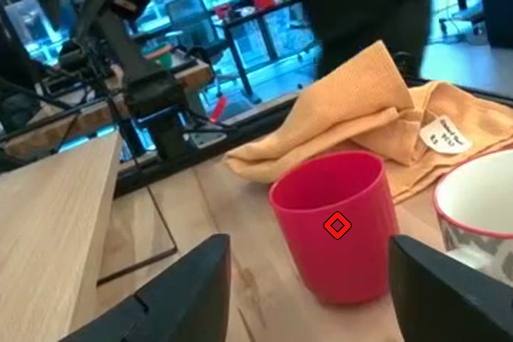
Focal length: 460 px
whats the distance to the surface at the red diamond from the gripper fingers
7.7 inches
